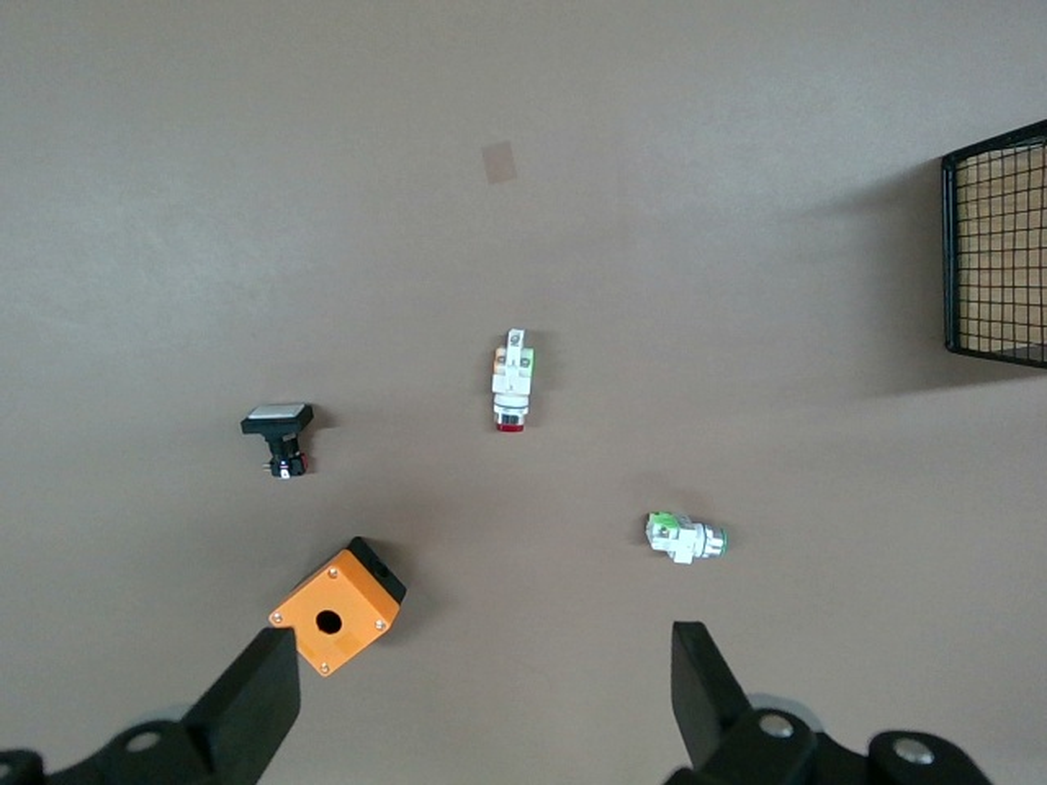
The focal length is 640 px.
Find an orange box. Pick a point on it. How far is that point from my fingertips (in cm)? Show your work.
Where the fingertips would meet: pixel (488, 639), depth: about 16.4 cm
Orange box: pixel (344, 605), depth: about 51.8 cm
Ahead = object depth - fingertip depth = 51.8 - 16.4 = 35.4 cm
Right of the fingertips: about -14.1 cm
Down from the fingertips: about 10.7 cm
Straight-line distance = sqrt(ahead^2 + right^2 + down^2) = sqrt(35.4^2 + (-14.1)^2 + 10.7^2) = 39.6 cm
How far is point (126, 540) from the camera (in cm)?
58.2
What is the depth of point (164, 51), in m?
0.50
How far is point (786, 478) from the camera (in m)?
0.54
